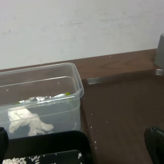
Compared with the fingertips, the brown tray located at column 133, row 109 sits off to the side by 13.4 cm to the right.
The estimated depth of the brown tray located at column 133, row 109 from the camera is 34.0 cm.
